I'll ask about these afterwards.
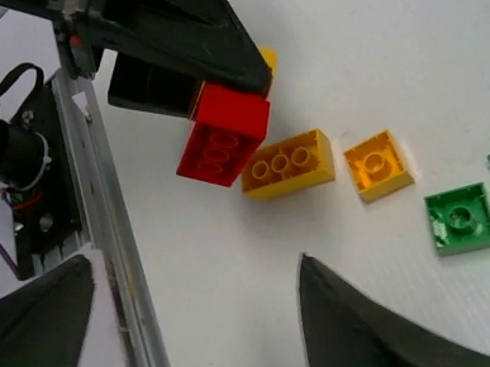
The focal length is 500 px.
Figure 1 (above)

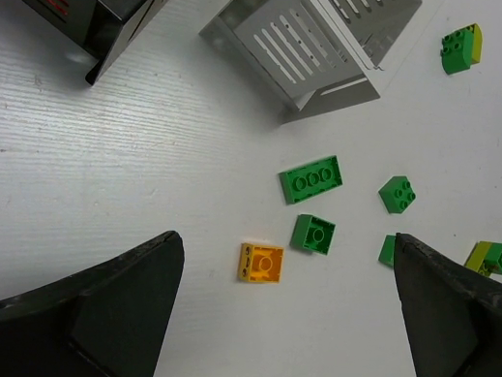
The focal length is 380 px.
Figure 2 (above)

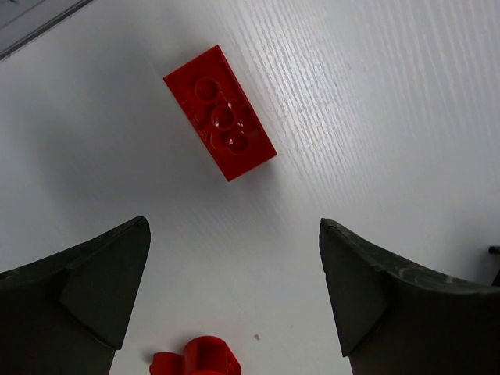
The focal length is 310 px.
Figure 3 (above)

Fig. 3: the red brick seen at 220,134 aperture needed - 0.032 m
